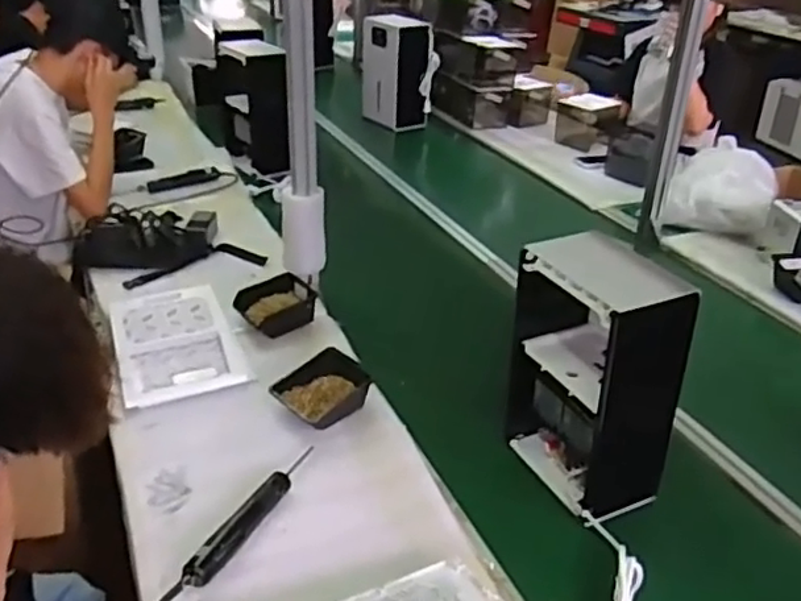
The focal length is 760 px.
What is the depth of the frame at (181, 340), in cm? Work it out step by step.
Endpoints: (118, 375), (242, 350)
Actual span ≈ 23.5 cm
Span in the image = √((242 - 118)² + (375 - 350)²) = 126 px
Distance = focal length · actual span / span in the image = 760 · 23.5 / 126 = 141.7 cm
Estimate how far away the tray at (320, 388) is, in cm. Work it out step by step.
Endpoints: (292, 412), (361, 366)
Actual span ≈ 13.9 cm
Span in the image = √((361 - 292)² + (412 - 366)²) = 83 px
Distance = focal length · actual span / span in the image = 760 · 13.9 / 83 = 127.3 cm
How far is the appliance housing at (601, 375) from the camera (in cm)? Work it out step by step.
Endpoints: (631, 248), (575, 513)
Actual span ≈ 38.1 cm
Span in the image = √((631 - 575)² + (513 - 248)²) = 271 px
Distance = focal length · actual span / span in the image = 760 · 38.1 / 271 = 106.8 cm
